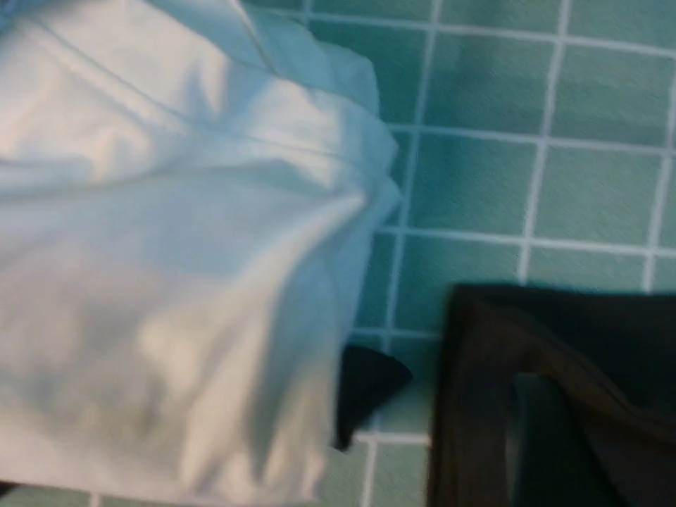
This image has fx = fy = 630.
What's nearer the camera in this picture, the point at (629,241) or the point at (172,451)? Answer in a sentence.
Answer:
In the comparison between the point at (629,241) and the point at (172,451), the closer to the camera is the point at (172,451).
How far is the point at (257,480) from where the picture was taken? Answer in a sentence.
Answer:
Measured from the camera, the point at (257,480) is 158 mm away.
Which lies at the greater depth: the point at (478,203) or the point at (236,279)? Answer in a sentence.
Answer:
Out of the point at (478,203) and the point at (236,279), the one further from the camera is the point at (478,203).
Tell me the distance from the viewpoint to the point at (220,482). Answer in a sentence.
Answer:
The estimated depth of the point at (220,482) from the camera is 157 mm.
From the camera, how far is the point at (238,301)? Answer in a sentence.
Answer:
In camera coordinates, the point at (238,301) has a depth of 150 mm.
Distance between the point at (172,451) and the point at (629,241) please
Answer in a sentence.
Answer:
The real-world distance between the point at (172,451) and the point at (629,241) is approximately 173 mm.
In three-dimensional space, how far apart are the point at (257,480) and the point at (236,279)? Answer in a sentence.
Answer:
Measured in 3D, the distance from the point at (257,480) to the point at (236,279) is 51 mm.
